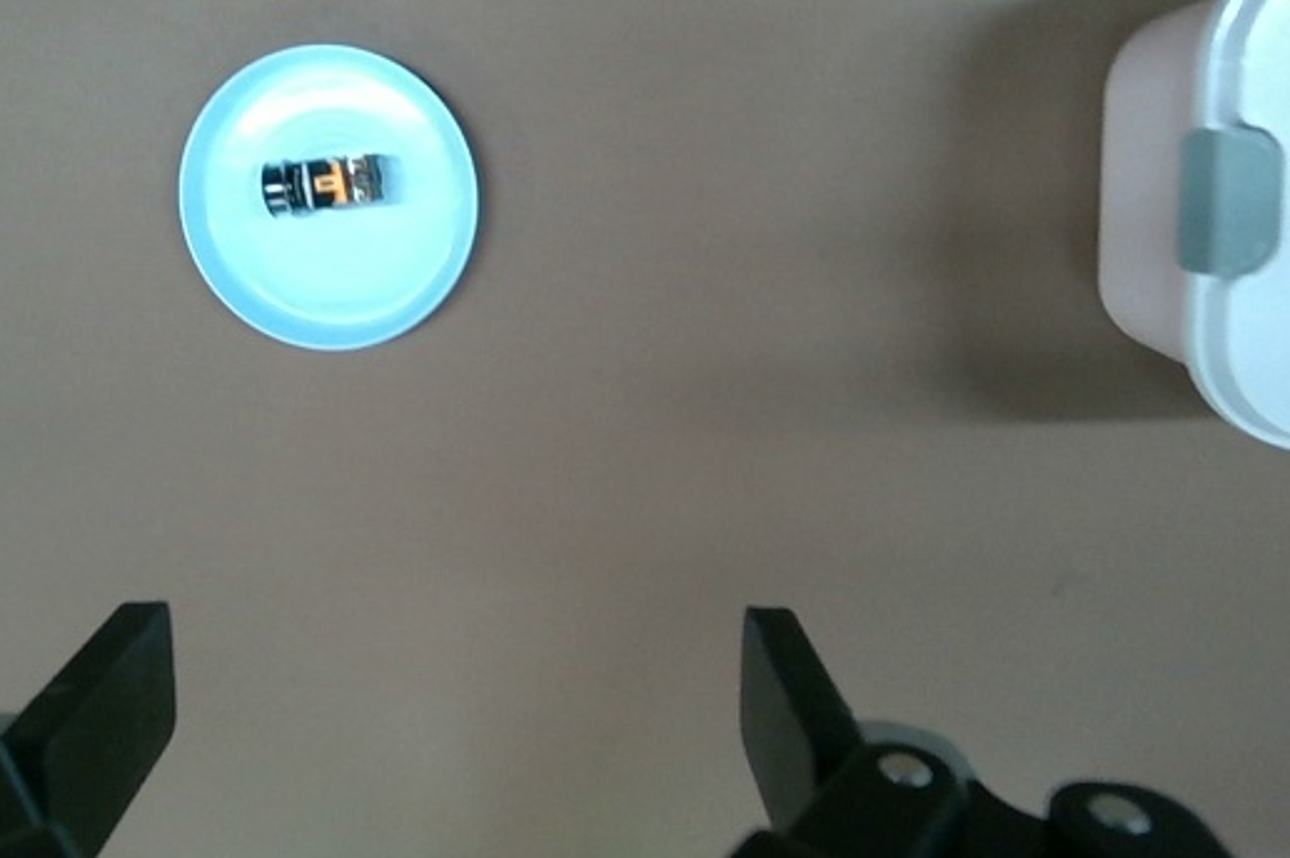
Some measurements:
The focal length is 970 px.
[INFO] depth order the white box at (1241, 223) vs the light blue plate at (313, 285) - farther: the light blue plate
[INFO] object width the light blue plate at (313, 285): 18.5cm
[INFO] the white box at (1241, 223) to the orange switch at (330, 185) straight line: 45.3cm
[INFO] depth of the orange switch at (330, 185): 56.6cm
